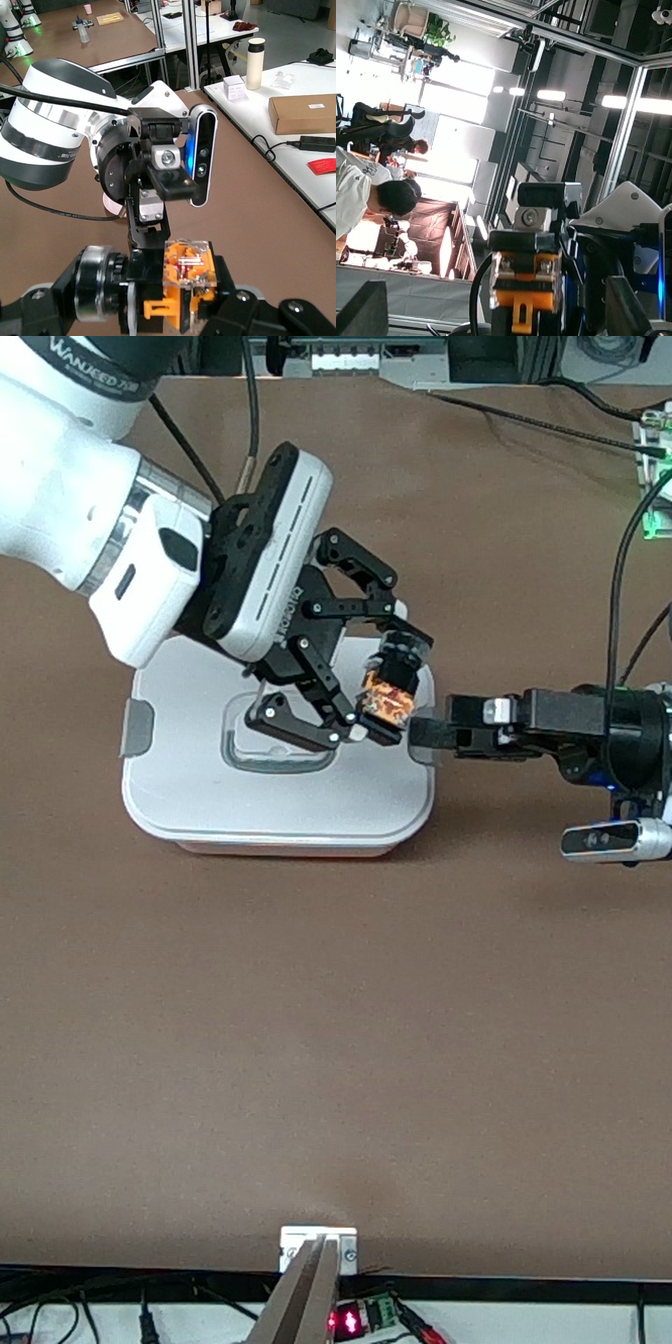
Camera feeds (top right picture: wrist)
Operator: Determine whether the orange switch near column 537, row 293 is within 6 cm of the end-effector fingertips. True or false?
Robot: False
